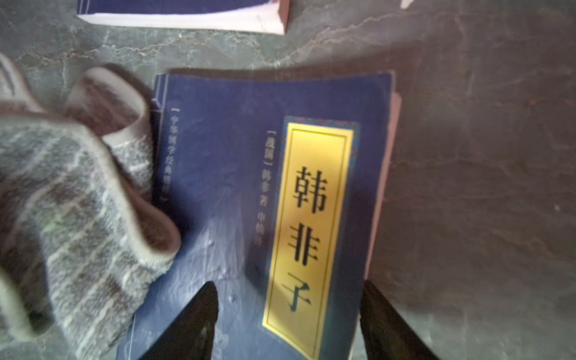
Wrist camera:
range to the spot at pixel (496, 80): 103 millimeters
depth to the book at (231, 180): 118 millimeters
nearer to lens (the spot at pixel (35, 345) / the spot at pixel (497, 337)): the spot at pixel (497, 337)
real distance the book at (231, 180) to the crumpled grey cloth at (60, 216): 92 millimeters
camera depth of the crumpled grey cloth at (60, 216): 117 millimeters
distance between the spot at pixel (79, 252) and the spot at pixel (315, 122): 139 millimeters
